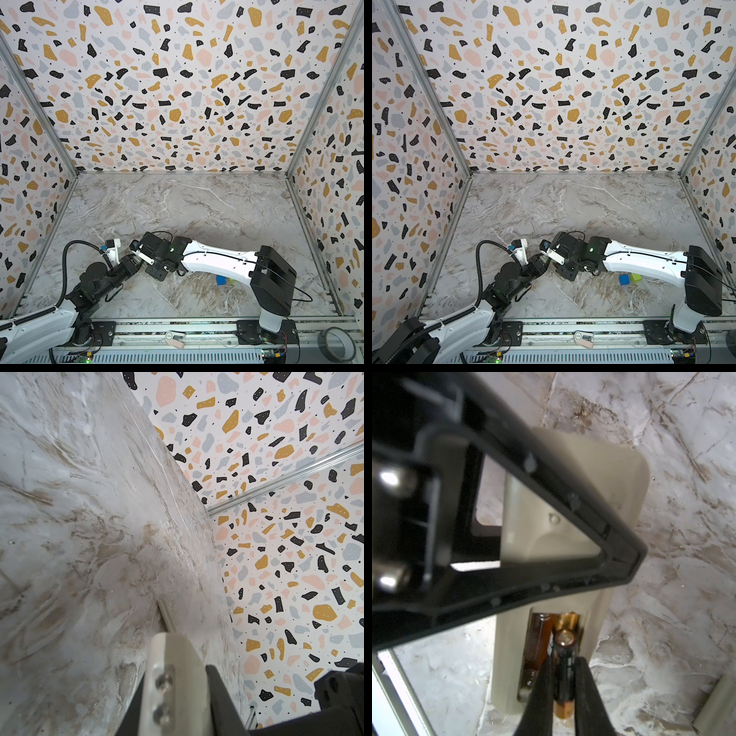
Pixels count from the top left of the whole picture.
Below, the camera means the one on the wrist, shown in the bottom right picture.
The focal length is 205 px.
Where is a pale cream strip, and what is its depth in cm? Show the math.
Position in the image: (719, 700)
Endpoints: (705, 701), (727, 714)
Size in the image = sqrt((727 - 705)^2 + (714 - 701)^2) = 26 px
Actual size ≈ 2.4 cm
Depth = focal length * actual size / size in the image = 205 * 2.4 / 26 = 18.9 cm
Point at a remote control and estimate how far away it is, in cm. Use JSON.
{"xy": [611, 476], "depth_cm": 6.3}
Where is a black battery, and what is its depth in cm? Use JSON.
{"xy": [565, 655], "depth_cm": 8.2}
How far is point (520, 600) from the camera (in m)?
0.062
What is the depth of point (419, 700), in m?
0.184
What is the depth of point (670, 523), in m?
0.202
